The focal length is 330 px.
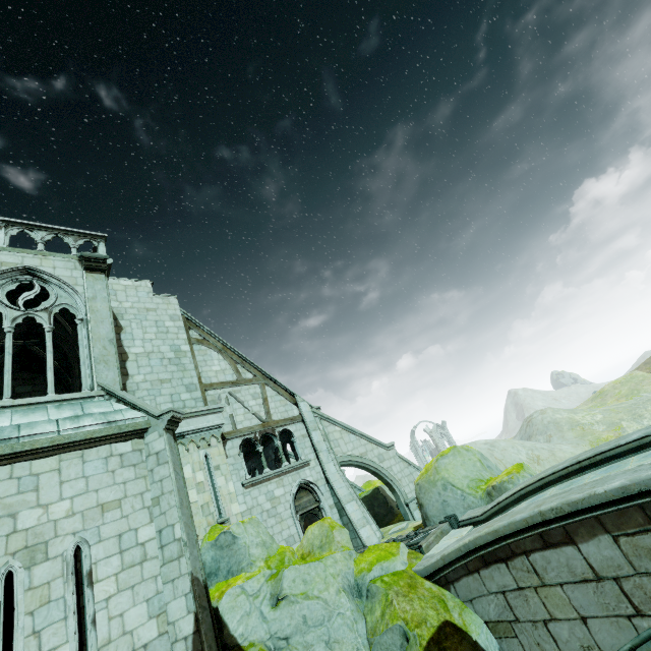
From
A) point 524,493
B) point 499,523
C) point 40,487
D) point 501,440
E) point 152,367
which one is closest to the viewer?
point 499,523

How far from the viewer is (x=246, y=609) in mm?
7195

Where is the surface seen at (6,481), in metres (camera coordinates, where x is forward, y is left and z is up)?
(6.37, 6.24, -3.05)

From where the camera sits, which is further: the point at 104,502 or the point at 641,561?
the point at 104,502

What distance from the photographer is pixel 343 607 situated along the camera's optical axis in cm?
696

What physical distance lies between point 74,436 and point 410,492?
1584 cm

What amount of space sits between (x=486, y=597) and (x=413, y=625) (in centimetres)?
155

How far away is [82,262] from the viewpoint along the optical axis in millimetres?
10742

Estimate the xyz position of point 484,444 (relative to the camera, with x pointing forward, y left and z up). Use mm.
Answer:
(43656, -21351, -15894)

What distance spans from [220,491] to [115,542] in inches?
195

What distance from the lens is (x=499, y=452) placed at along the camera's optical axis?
1644 inches

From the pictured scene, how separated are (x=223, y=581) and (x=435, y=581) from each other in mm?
5137

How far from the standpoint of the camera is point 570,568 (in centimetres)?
544

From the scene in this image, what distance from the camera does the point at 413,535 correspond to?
11648 mm

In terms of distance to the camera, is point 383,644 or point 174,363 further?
point 174,363

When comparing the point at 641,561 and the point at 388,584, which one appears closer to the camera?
the point at 641,561

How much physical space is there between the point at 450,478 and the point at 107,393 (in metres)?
11.4

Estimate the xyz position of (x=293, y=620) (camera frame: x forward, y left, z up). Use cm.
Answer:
(704, 69, -639)

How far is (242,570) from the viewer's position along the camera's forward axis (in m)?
8.01

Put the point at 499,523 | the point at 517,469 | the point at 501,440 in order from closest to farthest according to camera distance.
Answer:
1. the point at 499,523
2. the point at 517,469
3. the point at 501,440

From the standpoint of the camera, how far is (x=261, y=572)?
305 inches

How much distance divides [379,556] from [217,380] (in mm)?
10090

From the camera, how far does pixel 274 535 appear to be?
492 inches
